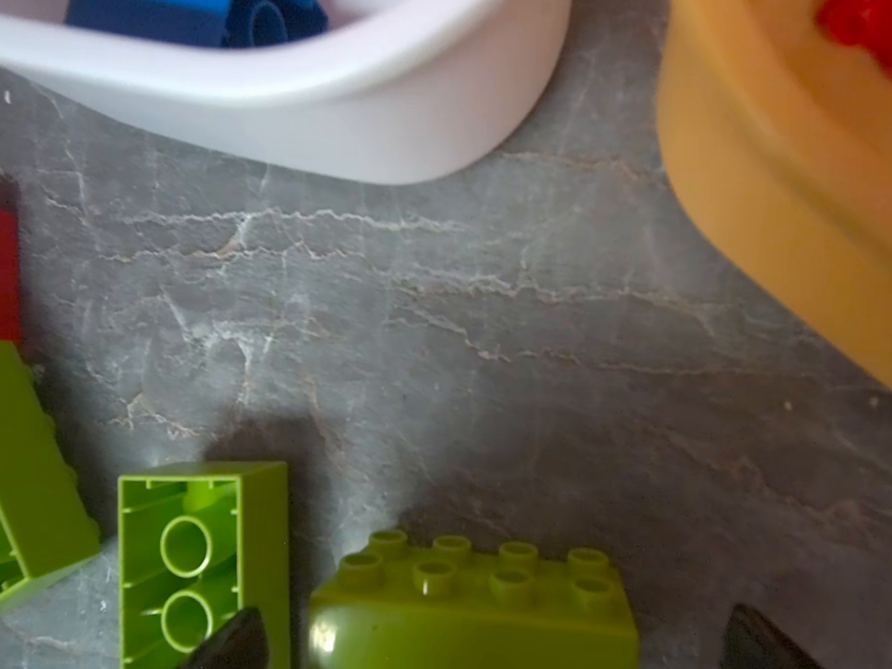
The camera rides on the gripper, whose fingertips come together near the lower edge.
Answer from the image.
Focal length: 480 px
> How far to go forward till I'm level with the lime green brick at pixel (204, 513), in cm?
2.6 centimeters
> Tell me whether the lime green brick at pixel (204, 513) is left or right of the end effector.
left
